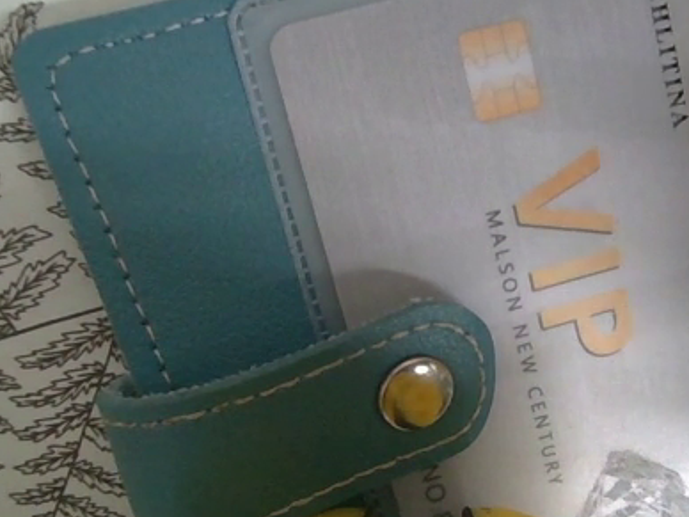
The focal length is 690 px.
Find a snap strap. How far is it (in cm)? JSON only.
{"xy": [313, 436], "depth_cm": 8.1}
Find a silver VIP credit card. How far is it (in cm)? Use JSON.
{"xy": [544, 160], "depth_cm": 9.0}
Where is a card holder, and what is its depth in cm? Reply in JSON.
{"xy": [171, 214], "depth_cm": 8.1}
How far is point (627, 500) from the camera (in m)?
0.097
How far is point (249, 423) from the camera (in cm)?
7.9
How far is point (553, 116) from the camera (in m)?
0.089
